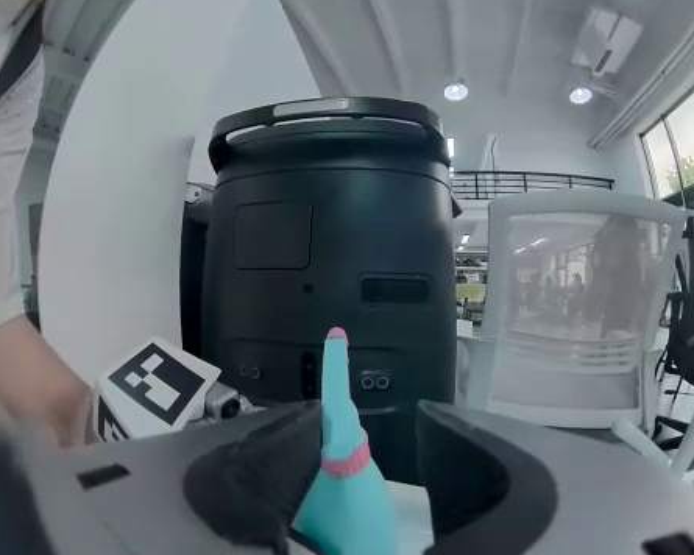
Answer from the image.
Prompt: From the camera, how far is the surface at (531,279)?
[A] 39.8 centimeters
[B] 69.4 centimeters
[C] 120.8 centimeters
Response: A

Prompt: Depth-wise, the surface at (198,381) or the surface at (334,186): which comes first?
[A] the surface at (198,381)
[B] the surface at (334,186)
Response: A

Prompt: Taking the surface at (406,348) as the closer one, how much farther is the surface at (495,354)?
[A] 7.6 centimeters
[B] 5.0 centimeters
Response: A

